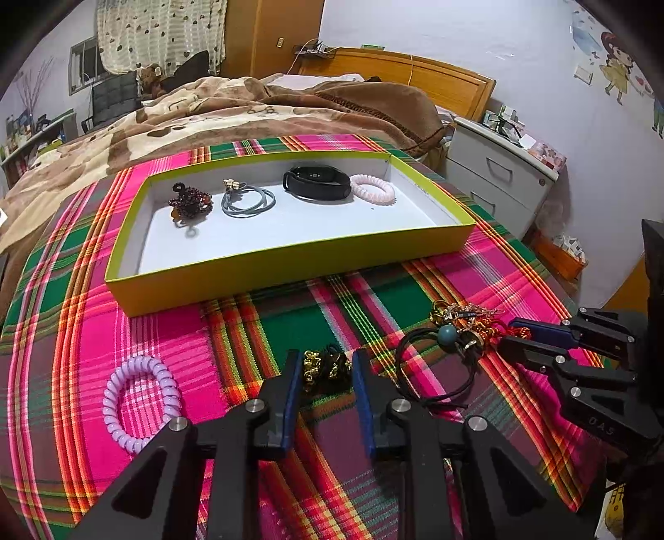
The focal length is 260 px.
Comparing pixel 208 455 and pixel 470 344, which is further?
pixel 470 344

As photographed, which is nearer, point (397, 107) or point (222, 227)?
point (222, 227)

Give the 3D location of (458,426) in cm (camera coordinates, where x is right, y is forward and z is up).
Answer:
(4.3, 6.8, -4.5)

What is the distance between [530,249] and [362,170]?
0.972 m

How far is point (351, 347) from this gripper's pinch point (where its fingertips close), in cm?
1.6

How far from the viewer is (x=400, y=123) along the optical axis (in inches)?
27.86

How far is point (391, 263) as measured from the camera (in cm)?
19.1

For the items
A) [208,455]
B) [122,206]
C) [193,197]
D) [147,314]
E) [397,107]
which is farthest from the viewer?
[397,107]

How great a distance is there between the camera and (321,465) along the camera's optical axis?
0.097 metres

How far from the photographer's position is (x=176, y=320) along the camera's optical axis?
0.133 metres

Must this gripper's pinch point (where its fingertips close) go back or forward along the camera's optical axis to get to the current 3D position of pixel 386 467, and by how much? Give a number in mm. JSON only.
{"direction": "back", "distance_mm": 33}

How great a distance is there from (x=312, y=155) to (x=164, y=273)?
204mm

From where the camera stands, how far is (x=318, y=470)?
0.311 feet

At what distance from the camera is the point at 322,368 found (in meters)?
0.122

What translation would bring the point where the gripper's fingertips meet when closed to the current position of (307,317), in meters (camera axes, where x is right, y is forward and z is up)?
(-0.012, 0.019, 0.019)

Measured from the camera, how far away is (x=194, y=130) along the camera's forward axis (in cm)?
52.9

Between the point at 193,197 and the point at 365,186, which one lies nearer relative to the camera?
the point at 193,197

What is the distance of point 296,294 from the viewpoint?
160 mm

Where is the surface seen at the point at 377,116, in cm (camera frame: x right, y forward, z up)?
(16.8, 72.8, 60.3)

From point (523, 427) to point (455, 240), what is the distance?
6.29 inches

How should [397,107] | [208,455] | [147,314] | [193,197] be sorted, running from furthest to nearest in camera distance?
[397,107] > [193,197] > [147,314] > [208,455]

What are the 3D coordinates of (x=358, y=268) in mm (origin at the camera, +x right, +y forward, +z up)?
(21, 178, 16)

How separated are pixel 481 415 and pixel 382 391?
85mm

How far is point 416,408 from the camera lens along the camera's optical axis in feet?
0.242

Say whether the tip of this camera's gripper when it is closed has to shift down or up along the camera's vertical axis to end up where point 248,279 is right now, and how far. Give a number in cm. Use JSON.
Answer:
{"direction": "up", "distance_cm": 4.1}

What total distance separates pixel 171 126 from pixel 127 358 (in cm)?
83.5

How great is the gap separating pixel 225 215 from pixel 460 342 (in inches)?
8.09
